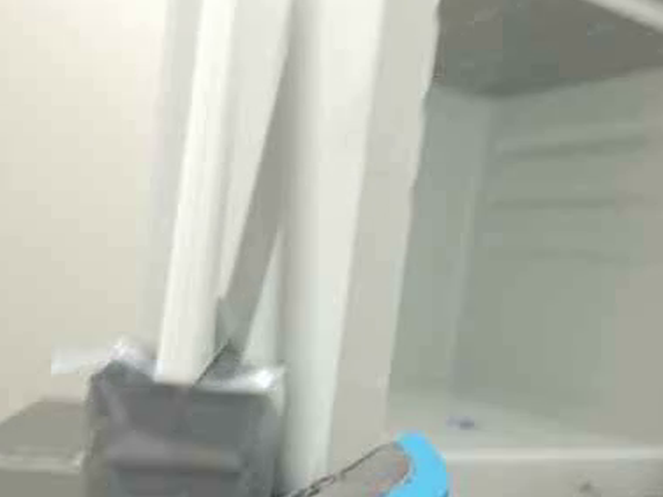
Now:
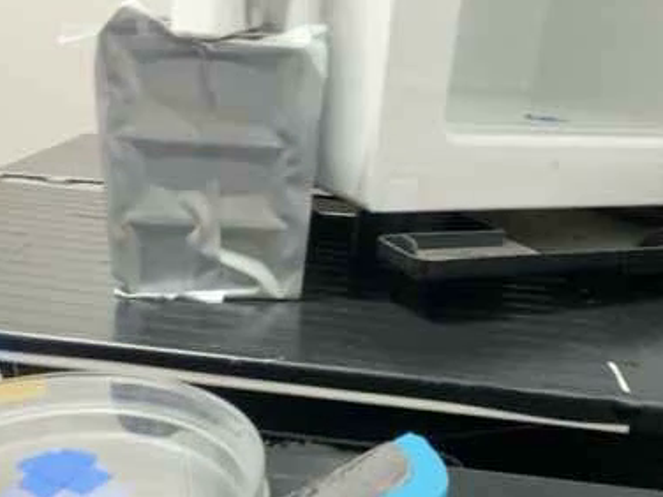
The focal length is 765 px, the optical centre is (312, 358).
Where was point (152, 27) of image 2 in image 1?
[138, 376]
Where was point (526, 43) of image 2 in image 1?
[445, 341]
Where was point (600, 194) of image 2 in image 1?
out of view
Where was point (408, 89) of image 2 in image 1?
[351, 420]
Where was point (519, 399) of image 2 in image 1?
out of view
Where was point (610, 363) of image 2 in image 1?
out of view
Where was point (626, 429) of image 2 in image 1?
out of view
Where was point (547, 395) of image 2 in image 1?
out of view
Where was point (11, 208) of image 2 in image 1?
out of view
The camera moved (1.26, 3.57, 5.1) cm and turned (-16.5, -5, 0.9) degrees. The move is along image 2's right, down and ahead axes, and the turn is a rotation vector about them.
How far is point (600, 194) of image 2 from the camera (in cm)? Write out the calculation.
In image 1: out of view, so can't triangulate
Depth by eye ≈ 40.7 cm
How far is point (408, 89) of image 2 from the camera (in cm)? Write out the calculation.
In image 1: (351, 420)
Lens distortion: small
Without the rotation = (351, 420) rotated by (16.5, 5, -0.9) degrees = (419, 196)
Disparity in y = 196 − 89 = 107 px
Pixels from centre = 196 − 358 = -162 px
Depth = (focal length × move down − pixels from centre × move ahead) / disparity = (765 × 3.57 − (-162) × 5.1) / 107 = (2731.05 − (-826.2)) / 107 = 3557.25 / 107 = 33.2 cm
